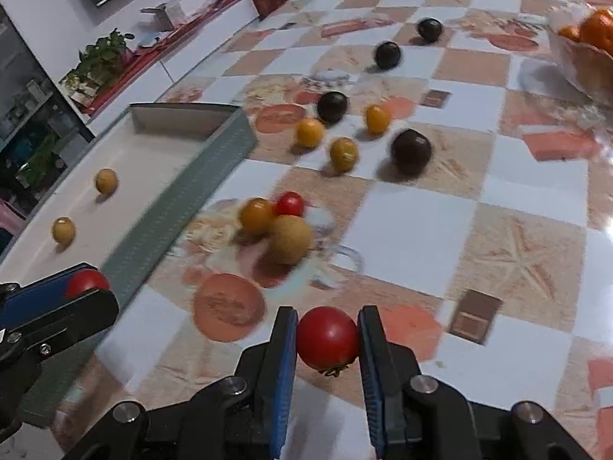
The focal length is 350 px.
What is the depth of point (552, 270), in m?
0.148
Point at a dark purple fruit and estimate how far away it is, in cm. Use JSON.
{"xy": [386, 55], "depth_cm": 28.7}
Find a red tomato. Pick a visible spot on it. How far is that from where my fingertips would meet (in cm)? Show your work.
Where the fingertips would meet: pixel (328, 327), depth ≈ 12.9 cm
Red tomato: pixel (326, 334), depth ≈ 11.0 cm
Ahead = object depth − fingertip depth = 11.0 − 12.9 = -1.9 cm
Right of the fingertips ≈ -0.1 cm
Down from the fingertips ≈ -0.3 cm
Total distance = √(ahead² + right² + down²) = √((-1.9)² + (-0.1)² + (-0.3)²) = 1.9 cm
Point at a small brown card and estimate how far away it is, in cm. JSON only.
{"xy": [476, 310], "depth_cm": 15.1}
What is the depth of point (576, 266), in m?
0.144
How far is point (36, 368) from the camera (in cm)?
9.1
